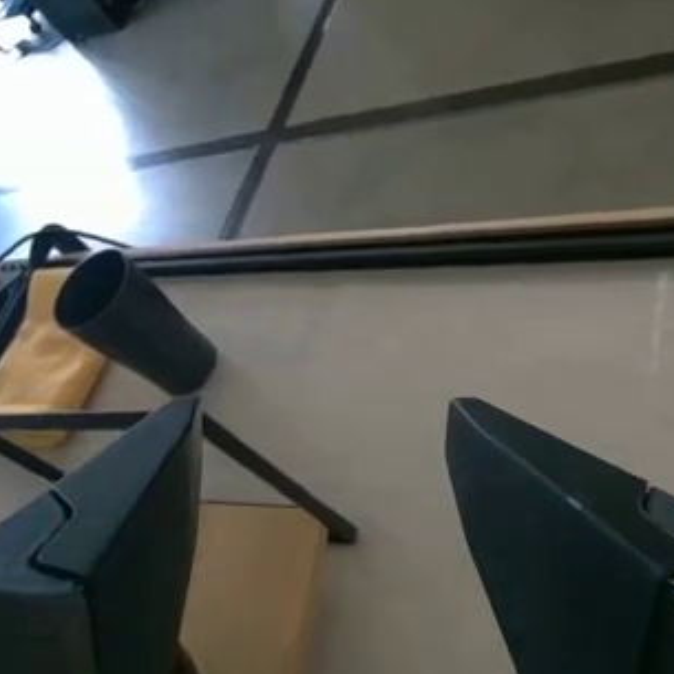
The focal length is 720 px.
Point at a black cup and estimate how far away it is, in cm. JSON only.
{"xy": [113, 308], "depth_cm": 53.8}
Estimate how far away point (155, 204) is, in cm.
260.3
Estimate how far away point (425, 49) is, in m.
2.29
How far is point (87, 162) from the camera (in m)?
3.09
